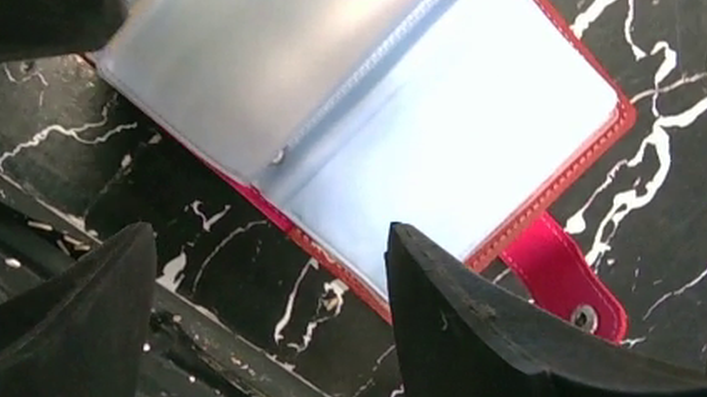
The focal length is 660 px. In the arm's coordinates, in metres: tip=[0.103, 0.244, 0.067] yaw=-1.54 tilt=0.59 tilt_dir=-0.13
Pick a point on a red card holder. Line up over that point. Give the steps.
Red card holder: pixel (532, 244)
Going straight down, the gripper lands at: (255, 184)
Error right in the image ≈ 0.092 m
Error up in the image ≈ -0.027 m
Image right, in the arm's axes = (cos(yaw), sin(yaw)) = (cos(-1.54), sin(-1.54)) = (0.031, -1.000)
Image up, in the arm's axes = (-sin(yaw), cos(yaw)) = (1.000, 0.031)
Move = error right * image right + error up * image up = 0.092 * (0.031, -1.000) + (-0.027) * (1.000, 0.031) = (-0.024, -0.093) m
Target = tip + move = (0.103, 0.244) + (-0.024, -0.093) = (0.079, 0.151) m
Length of the move = sqrt((-0.024)^2 + (-0.093)^2) = 0.096 m
Lined up before the move (within 0.02 m)? 0.096 >= 0.02, so no
